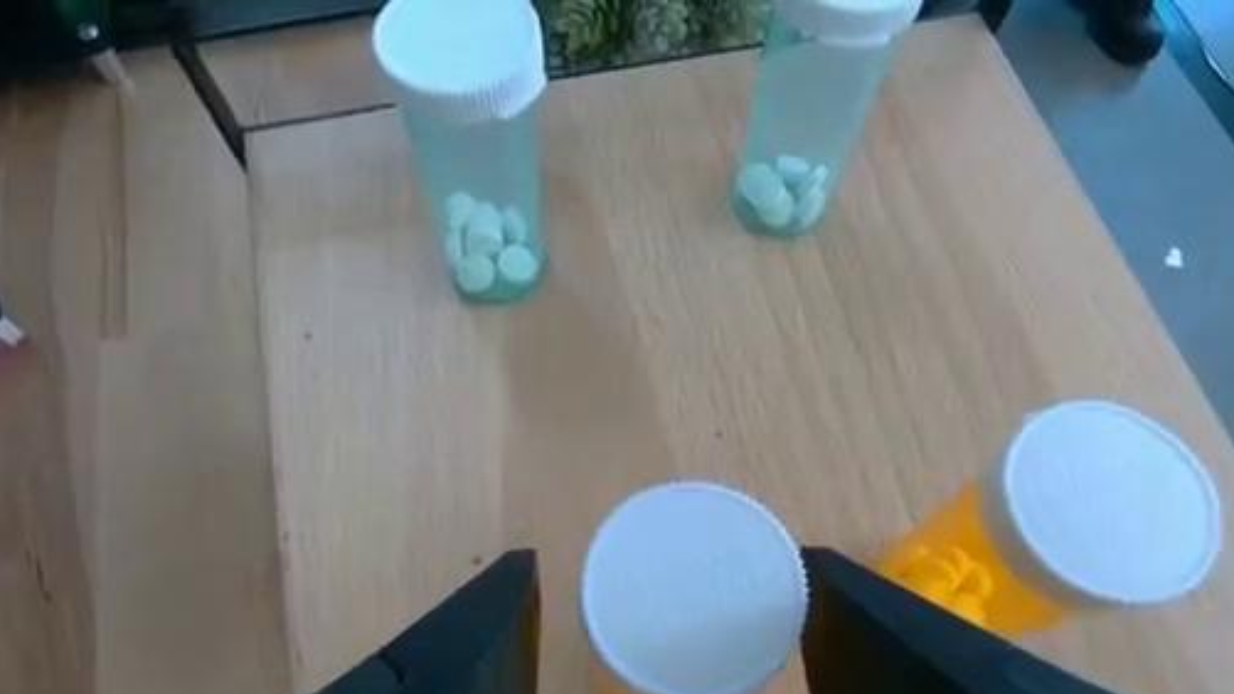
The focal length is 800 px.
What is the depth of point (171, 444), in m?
0.320
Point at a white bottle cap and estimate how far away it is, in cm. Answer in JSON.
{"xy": [1099, 495], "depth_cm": 9.6}
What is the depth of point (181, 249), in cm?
35.6
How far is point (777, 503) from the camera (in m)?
0.160
